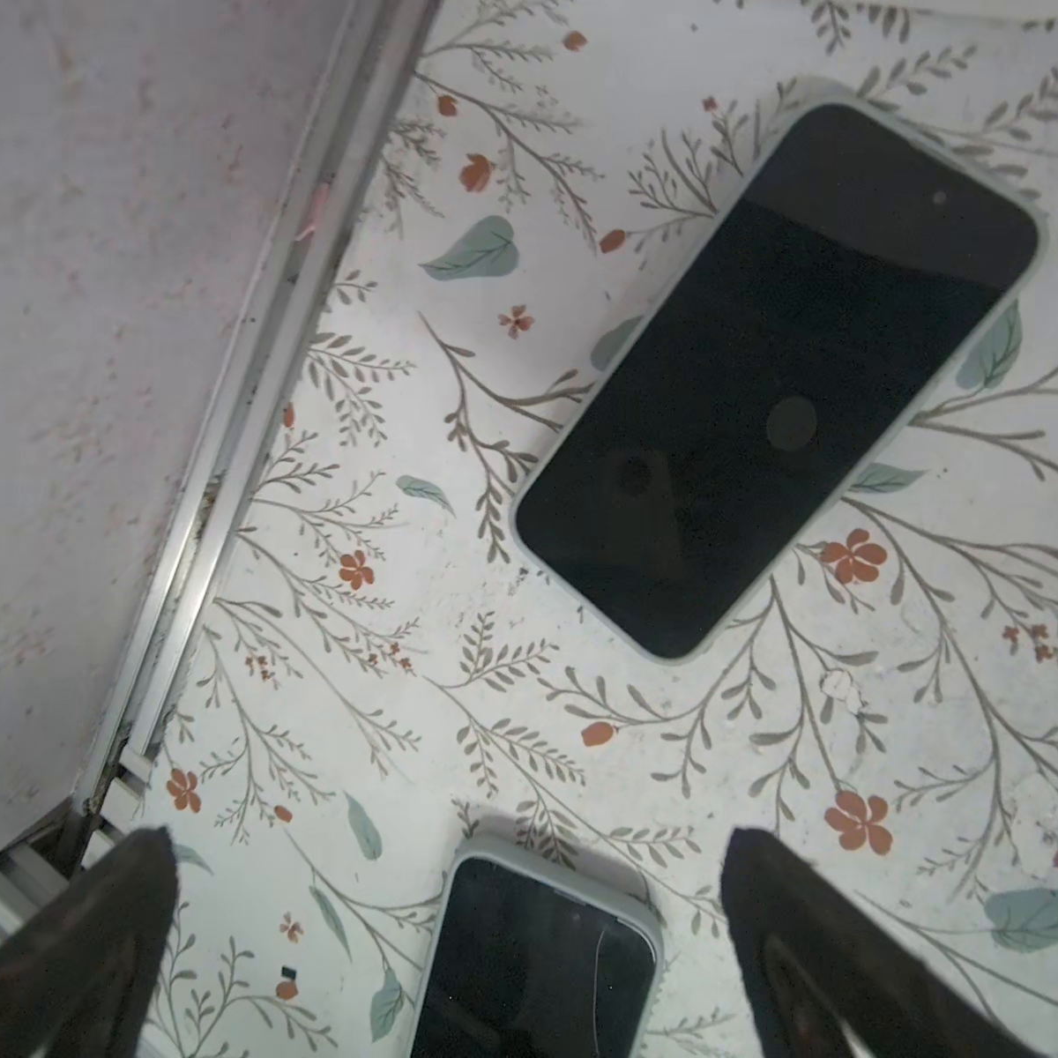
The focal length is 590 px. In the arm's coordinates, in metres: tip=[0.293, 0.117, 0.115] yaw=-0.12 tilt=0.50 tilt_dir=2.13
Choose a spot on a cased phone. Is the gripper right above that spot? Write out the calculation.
Cased phone: at (541, 953)
Spot straight below the gripper: (554, 654)
Offset right in the image ≈ -0.001 m
Offset up in the image ≈ -0.092 m
Image right, in the arm's axes = (cos(yaw), sin(yaw)) = (cos(-0.12), sin(-0.12)) = (0.993, -0.120)
Image up, in the arm's axes = (-sin(yaw), cos(yaw)) = (0.120, 0.993)
Move = offset right * image right + offset up * image up = -0.001 * (0.993, -0.120) + (-0.092) * (0.120, 0.993) = (-0.012, -0.091) m
Goal = tip + move = (0.293, 0.117) + (-0.012, -0.091) = (0.281, 0.026) m
Distance to move = sqrt((-0.012)^2 + (-0.091)^2) = 0.092 m
Lined up (within 0.02 m)? 0.092 >= 0.02, so no
